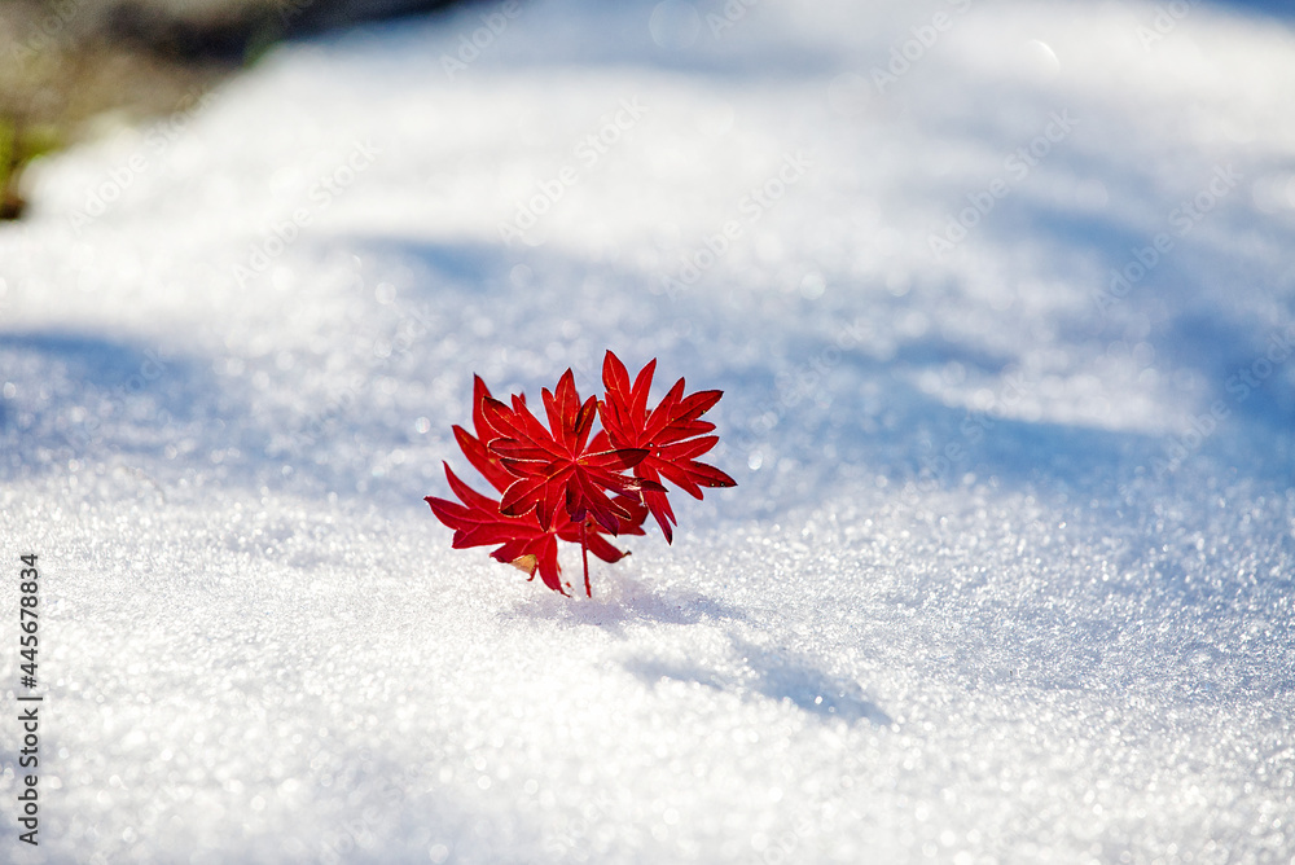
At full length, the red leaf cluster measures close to 59 millimetres.
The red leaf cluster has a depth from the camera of 245 millimetres.
